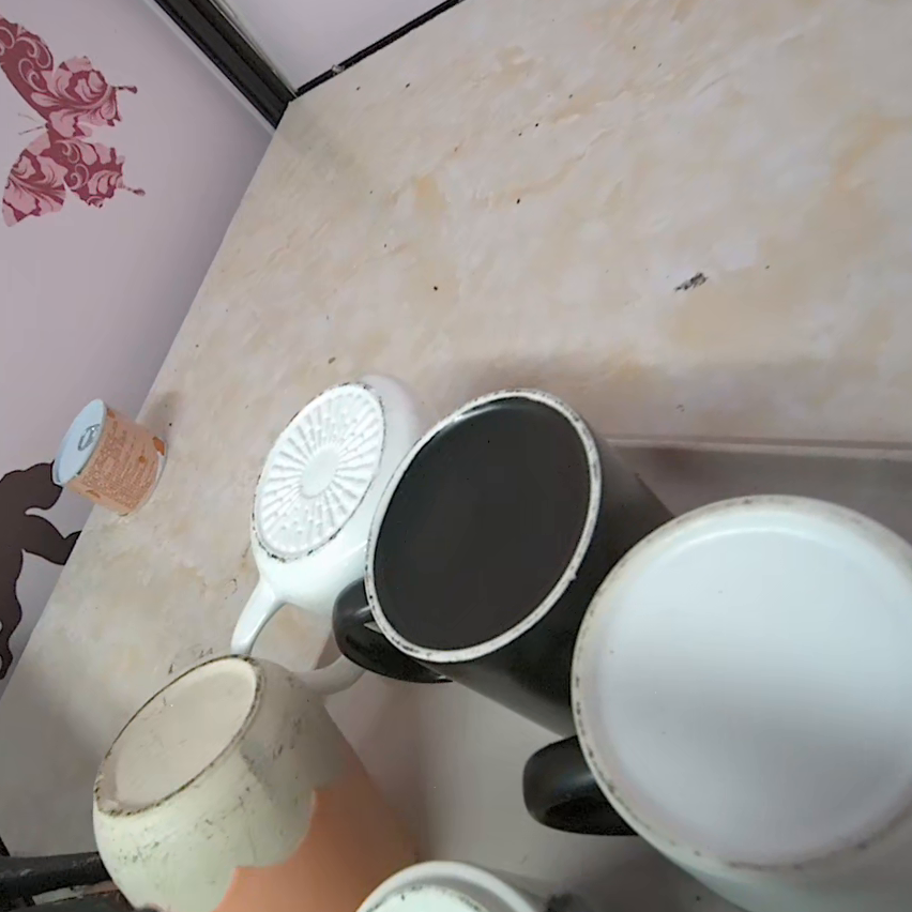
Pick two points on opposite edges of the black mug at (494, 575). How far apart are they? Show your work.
Actual size ≈ 7.6 cm
Opposite edges: (448, 679), (570, 409)
Size in the image = √((570 - 448)² + (679 - 409)²) = 296 px
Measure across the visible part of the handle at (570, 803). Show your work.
Actual size ≈ 2.6 cm
Opposite edges: (538, 751), (589, 834)
Size in the image = √((589 - 538)² + (834 - 751)²) = 97 px
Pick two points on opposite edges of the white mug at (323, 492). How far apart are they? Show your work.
Actual size ≈ 10.1 cm
Opposite edges: (269, 620), (375, 374)
Size in the image = √((375 - 269)² + (620 - 374)²) = 268 px
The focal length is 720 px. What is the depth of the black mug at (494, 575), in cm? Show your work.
Distance = focal length · actual size / size in the image = 720 · 7.6 / 296 = 18.5 cm
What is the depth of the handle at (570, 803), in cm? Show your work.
Distance = focal length · actual size / size in the image = 720 · 2.6 / 97 = 19.3 cm
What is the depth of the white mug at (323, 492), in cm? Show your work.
Distance = focal length · actual size / size in the image = 720 · 10.1 / 268 = 27.1 cm
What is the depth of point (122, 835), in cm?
23.2
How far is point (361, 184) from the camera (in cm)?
57.1
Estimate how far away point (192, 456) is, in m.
0.58
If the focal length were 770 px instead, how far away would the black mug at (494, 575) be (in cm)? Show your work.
Distance = focal length · actual size / size in the image = 770 · 7.6 / 296 = 19.8 cm
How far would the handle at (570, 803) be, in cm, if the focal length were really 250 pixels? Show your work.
Distance = focal length · actual size / size in the image = 250 · 2.6 / 97 = 6.7 cm
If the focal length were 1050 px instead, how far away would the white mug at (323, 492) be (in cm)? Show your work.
Distance = focal length · actual size / size in the image = 1050 · 10.1 / 268 = 39.6 cm
